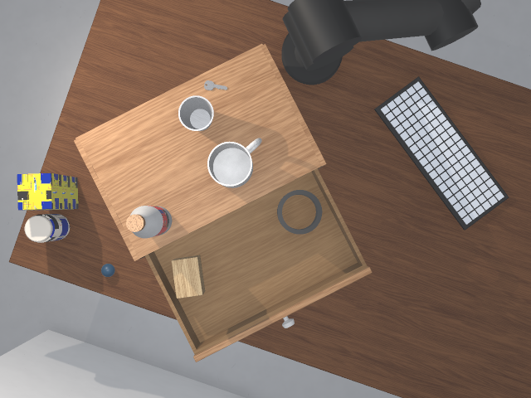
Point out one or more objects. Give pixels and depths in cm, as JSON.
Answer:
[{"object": "keyboard", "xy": [441, 153], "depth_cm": 154.7}]

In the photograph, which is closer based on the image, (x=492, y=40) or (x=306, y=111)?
(x=306, y=111)

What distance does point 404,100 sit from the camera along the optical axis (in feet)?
5.080

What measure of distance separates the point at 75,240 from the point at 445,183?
89.0 centimetres

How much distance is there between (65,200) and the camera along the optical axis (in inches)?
57.56

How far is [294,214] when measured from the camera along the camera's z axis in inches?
56.67

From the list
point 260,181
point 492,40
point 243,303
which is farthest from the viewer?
point 492,40

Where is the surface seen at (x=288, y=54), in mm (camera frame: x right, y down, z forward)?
(53, -339, 1529)

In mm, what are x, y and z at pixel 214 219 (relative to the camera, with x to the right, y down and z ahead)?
(-104, 42, 1337)

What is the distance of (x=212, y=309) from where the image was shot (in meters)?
1.436

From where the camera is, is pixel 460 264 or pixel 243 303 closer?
pixel 243 303

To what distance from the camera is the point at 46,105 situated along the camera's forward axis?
2167 millimetres

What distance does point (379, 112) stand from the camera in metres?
1.548

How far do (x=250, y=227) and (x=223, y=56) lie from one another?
0.428m

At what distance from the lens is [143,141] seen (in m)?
1.339

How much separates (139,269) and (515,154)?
36.88 inches

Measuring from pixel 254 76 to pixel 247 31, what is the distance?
0.269 metres

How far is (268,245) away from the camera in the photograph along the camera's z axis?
1.438m
